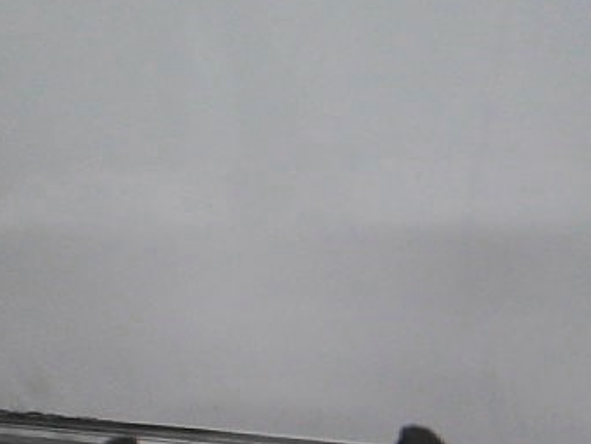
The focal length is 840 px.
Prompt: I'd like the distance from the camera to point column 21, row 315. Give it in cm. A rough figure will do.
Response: 34 cm

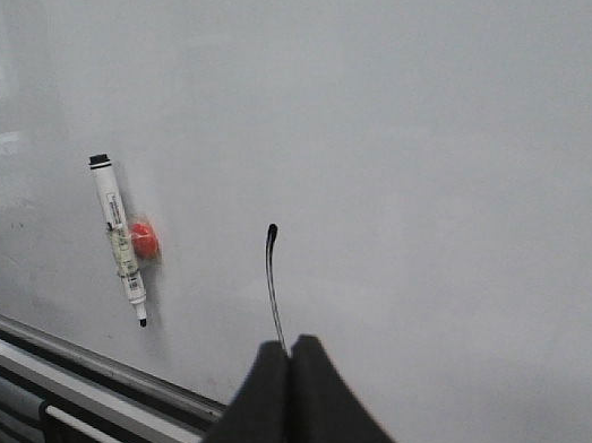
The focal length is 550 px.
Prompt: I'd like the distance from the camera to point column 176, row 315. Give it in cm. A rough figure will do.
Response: 44 cm

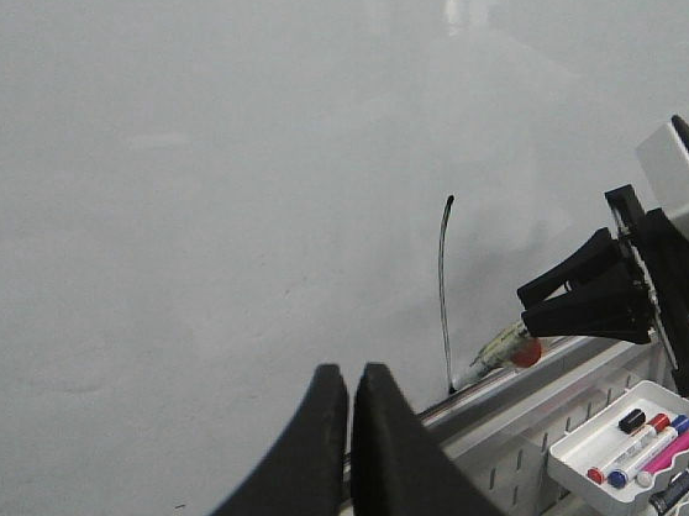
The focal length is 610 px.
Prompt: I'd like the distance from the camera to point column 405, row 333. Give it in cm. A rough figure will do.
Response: 41 cm

